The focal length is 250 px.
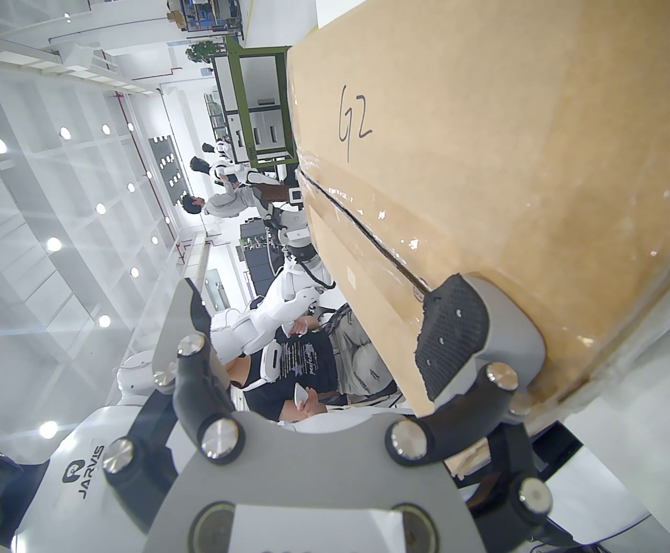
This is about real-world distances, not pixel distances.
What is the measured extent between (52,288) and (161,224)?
2.847 meters

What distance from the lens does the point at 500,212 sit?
0.246ft

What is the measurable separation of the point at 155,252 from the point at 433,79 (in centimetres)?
698.8

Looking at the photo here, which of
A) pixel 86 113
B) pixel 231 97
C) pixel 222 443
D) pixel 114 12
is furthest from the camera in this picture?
pixel 86 113

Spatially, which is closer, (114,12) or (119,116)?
(114,12)

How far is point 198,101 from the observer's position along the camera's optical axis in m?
5.513

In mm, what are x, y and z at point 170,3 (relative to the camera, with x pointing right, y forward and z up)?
(-2823, 4078, 4851)

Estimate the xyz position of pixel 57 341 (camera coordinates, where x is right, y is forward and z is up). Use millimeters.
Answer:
(-4048, 3513, -1097)

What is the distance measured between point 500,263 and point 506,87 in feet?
0.170

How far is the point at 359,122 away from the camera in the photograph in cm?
14.7

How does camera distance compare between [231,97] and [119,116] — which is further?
[119,116]

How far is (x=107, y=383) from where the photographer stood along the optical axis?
3969 mm

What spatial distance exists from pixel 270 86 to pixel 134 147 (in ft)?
20.237

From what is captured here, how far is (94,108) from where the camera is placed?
4928mm

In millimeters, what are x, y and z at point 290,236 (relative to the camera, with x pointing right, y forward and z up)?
(-64, 443, 55)

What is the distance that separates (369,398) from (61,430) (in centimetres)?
476.9

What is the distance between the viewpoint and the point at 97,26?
161.24 inches

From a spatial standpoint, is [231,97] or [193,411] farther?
[231,97]

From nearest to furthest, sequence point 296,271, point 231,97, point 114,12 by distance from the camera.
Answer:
point 296,271, point 231,97, point 114,12

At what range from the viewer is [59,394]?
3.315 metres

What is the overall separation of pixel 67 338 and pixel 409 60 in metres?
5.533

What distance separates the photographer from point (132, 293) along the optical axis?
492.7cm

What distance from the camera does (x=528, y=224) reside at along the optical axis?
0.224 feet
